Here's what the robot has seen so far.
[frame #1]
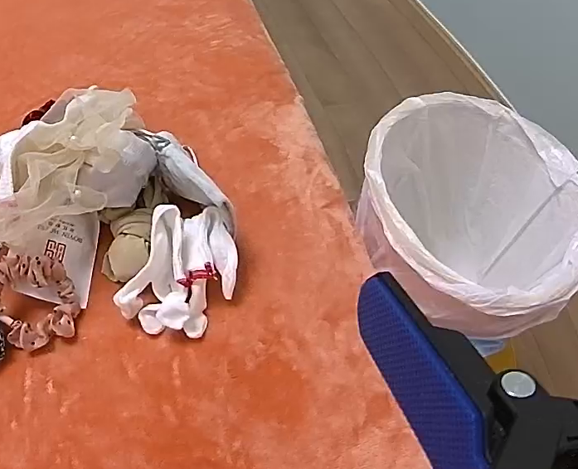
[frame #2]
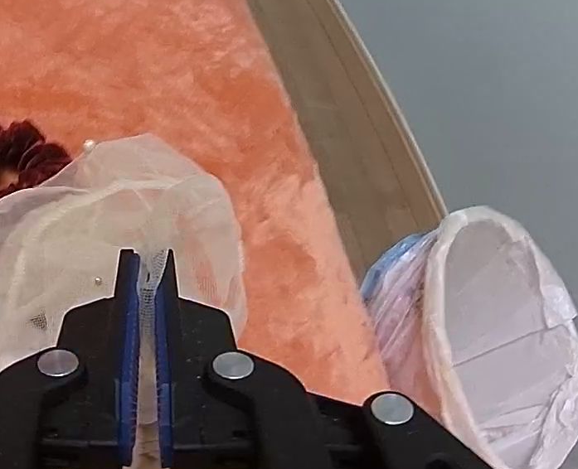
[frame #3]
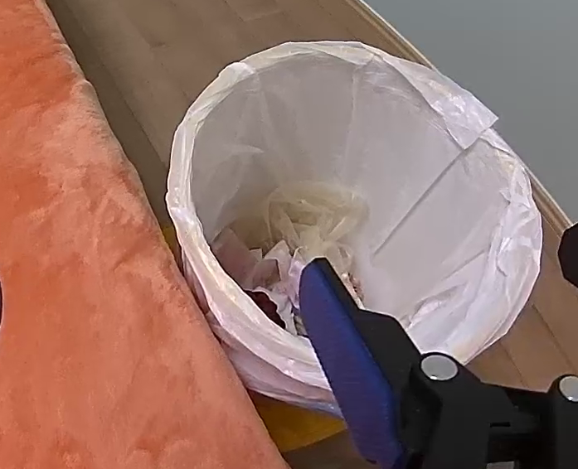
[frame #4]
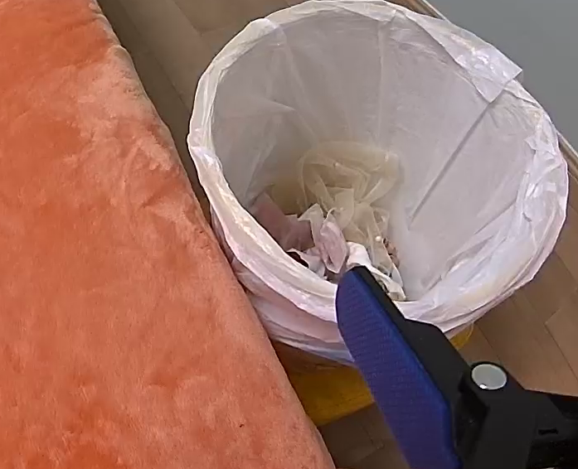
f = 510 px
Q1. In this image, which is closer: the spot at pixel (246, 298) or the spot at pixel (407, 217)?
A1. the spot at pixel (246, 298)

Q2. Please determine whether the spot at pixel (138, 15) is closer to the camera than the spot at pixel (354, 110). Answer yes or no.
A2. no

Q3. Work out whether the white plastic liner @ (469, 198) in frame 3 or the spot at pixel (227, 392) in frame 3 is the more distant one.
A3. the white plastic liner @ (469, 198) in frame 3

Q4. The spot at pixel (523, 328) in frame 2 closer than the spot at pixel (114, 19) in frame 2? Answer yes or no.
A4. no

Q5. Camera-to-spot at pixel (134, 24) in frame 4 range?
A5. about 104.6 cm

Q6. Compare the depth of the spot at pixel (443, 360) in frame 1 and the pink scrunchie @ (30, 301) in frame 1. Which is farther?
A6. the pink scrunchie @ (30, 301) in frame 1

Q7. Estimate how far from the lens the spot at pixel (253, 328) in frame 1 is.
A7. about 36.6 cm

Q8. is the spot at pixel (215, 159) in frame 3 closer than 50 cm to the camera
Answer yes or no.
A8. yes

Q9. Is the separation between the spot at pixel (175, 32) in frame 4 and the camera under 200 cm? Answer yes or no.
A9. yes

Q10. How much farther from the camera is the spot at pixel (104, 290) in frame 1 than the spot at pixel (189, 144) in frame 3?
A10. 7.4 cm

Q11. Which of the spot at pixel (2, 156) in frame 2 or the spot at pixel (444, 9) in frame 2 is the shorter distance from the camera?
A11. the spot at pixel (2, 156) in frame 2

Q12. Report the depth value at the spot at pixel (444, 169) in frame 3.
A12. about 40.4 cm

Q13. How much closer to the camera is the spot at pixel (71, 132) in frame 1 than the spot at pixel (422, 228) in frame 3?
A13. 12.9 cm

